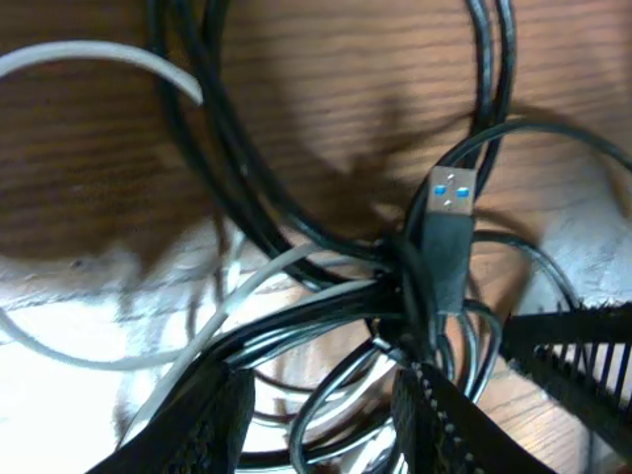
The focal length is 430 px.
> Quick sanity check: the blue insert seen at (441, 191) more than 0.06 m out from the camera? (Y/N)
Y
> At what distance from the camera does the surface at (198, 228) appear, in m? Roughly is fine.
~0.12 m
> So how far away from us is the surface at (400, 206) in this picture, in m? Roughly is fine.
~0.15 m
> What depth would a depth sensor at the camera report for the surface at (256, 424), in m? Roughly is fine.
~0.15 m
> Could you estimate how far the surface at (15, 257) is from the camera, in m? Roughly is fine.
~0.11 m
> Identify the one closer to the camera: the surface at (225, 23) or the surface at (353, 406).
The surface at (225, 23)
